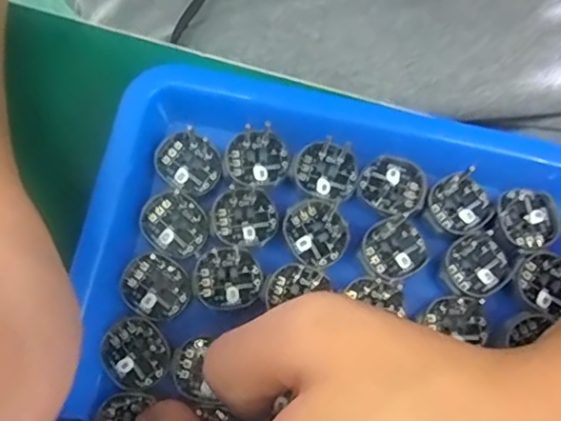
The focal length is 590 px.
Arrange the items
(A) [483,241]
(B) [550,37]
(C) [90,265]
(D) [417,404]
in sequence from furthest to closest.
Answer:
(B) [550,37] → (A) [483,241] → (C) [90,265] → (D) [417,404]

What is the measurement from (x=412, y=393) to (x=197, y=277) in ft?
0.36

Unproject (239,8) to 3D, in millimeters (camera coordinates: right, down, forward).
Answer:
(-28, -137, 400)

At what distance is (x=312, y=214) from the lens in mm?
246

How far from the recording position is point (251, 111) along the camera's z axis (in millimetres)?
256

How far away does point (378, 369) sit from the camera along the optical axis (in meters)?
0.15

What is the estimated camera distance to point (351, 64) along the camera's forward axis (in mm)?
404

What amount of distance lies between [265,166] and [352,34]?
194 millimetres

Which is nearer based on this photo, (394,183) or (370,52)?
(394,183)

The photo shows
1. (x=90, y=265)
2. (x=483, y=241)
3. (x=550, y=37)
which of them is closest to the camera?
(x=90, y=265)

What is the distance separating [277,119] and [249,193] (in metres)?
0.04

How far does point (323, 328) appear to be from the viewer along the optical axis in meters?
0.16

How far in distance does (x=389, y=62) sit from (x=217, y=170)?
20.1 cm

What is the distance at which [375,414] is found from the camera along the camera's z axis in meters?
0.15

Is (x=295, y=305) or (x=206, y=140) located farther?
(x=206, y=140)

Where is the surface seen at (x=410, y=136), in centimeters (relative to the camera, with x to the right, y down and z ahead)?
(5.6, -3.2, 25.7)

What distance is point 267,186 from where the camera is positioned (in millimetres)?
249

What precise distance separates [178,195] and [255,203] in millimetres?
32

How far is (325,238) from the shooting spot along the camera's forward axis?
0.801 ft

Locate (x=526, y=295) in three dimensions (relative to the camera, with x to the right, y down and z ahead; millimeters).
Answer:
(99, 34, 244)

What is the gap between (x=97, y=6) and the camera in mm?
442

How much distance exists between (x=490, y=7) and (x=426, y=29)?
0.152 ft
